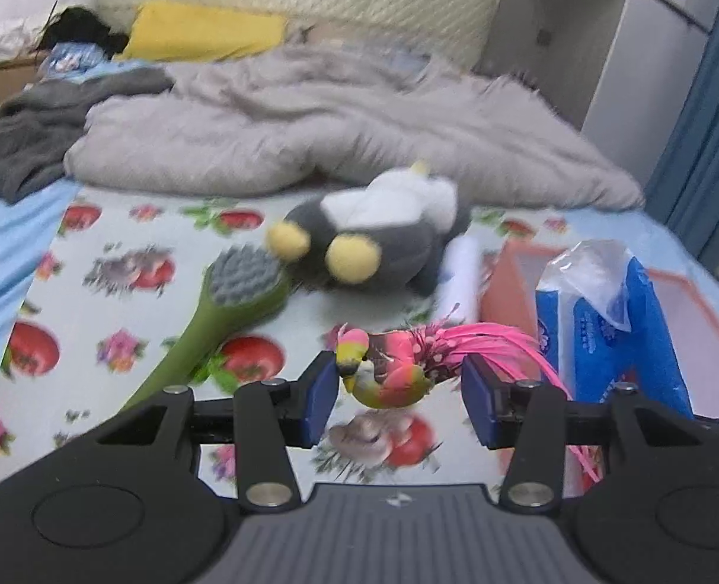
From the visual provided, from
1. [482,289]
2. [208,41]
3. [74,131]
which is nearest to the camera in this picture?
[482,289]

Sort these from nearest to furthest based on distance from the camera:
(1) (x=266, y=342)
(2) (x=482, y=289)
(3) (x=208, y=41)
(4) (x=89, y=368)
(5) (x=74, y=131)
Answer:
(4) (x=89, y=368) → (1) (x=266, y=342) → (2) (x=482, y=289) → (5) (x=74, y=131) → (3) (x=208, y=41)

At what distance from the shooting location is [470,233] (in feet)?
2.42

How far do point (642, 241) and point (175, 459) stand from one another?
3.424 ft

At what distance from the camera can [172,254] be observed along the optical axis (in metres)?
0.55

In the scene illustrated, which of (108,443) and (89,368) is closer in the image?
(108,443)

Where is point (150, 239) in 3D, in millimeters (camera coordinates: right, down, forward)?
(-288, -67, 558)

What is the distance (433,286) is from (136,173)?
49.7 centimetres

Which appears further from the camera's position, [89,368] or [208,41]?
[208,41]

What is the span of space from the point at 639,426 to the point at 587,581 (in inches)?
1.99

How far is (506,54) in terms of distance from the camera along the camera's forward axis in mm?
1939

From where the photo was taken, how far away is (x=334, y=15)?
5.409 ft

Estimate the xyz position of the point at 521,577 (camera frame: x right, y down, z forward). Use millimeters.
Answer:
(18, 35, 43)

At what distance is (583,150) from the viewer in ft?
3.53

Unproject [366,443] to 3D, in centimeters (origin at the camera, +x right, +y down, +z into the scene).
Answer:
(0.5, 14.2, 40.0)

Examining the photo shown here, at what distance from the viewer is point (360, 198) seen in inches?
21.46

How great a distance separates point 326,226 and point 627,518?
1.637 feet

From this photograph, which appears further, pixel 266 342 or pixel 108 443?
pixel 266 342

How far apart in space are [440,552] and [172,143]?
30.81 inches

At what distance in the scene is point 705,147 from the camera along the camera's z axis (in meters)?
1.82

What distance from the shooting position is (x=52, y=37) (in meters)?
1.21

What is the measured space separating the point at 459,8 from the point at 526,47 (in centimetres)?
46.6

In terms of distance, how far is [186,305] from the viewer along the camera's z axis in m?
0.49
